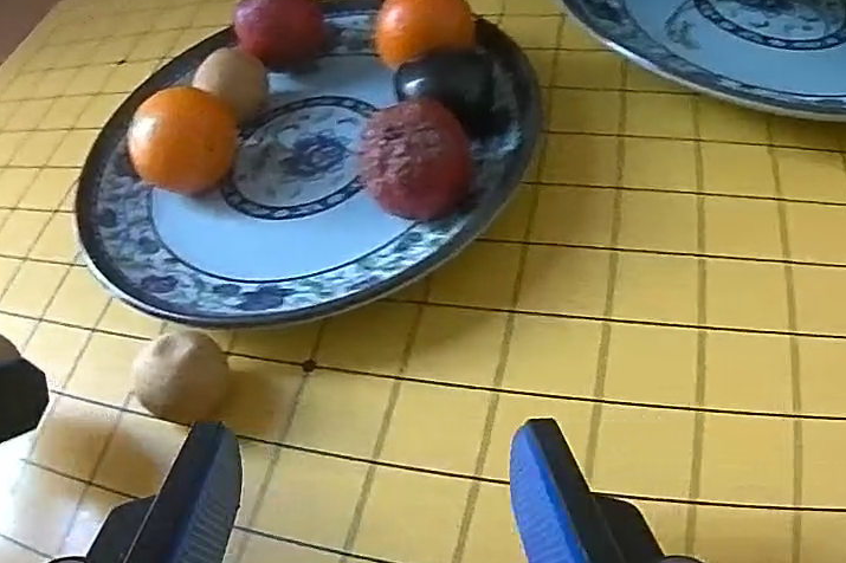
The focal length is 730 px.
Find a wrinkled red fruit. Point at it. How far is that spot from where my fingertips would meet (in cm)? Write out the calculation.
Where the fingertips would meet: pixel (386, 451), depth ≈ 12.9 cm
Wrinkled red fruit: pixel (413, 147), depth ≈ 17.9 cm
Ahead = object depth − fingertip depth = 17.9 − 12.9 = 5.0 cm
Right of the fingertips ≈ 0.7 cm
Down from the fingertips ≈ -6.2 cm
Straight-line distance = √(ahead² + right² + down²) = √(5.0² + 0.7² + (-6.2)²) = 8.0 cm
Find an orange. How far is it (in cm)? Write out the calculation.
Pixel: (183, 136)
Edge pixels: (167, 188), (198, 88)
Size in pixels = √((198 − 167)² + (188 − 88)²) = 105 px
True size ≈ 3.1 cm
Depth = focal length × true size / size in pixels = 730 × 3.1 / 105 = 21.6 cm
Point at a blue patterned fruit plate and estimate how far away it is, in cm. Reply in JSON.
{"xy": [709, 24], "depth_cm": 22.9}
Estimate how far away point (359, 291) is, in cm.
17.0
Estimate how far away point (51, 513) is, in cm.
16.5
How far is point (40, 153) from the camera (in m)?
0.273
